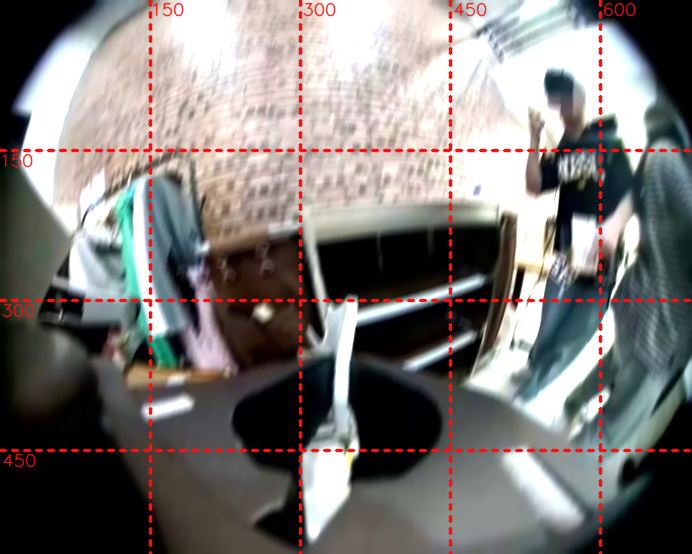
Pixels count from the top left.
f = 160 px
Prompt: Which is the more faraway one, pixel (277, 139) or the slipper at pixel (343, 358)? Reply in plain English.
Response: Between pixel (277, 139) and the slipper at pixel (343, 358), the one lying at greater depth is pixel (277, 139).

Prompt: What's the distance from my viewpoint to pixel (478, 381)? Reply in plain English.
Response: The camera sees pixel (478, 381) at a depth of 76.2 centimetres.

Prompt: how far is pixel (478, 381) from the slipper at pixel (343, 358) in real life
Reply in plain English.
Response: The distance from the slipper at pixel (343, 358) to pixel (478, 381) is 124.1 centimetres.

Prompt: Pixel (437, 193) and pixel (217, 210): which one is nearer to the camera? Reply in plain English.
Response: The nearer to the camera, of pixel (437, 193) and pixel (217, 210), is pixel (217, 210).

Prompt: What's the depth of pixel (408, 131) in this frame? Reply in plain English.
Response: The estimated depth of pixel (408, 131) from the camera is 82.6 centimetres.

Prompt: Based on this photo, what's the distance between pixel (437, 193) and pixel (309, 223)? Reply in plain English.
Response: From pixel (437, 193) to pixel (309, 223) it is 105.2 centimetres.

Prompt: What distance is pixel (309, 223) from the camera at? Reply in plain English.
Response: Seen from the camera, pixel (309, 223) lies at a depth of 35.9 centimetres.

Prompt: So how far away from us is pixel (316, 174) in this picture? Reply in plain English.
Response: Pixel (316, 174) lies at roughly 79.1 centimetres from the camera.

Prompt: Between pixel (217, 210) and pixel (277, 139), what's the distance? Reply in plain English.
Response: The actual distance between pixel (217, 210) and pixel (277, 139) is close to 49.7 centimetres.

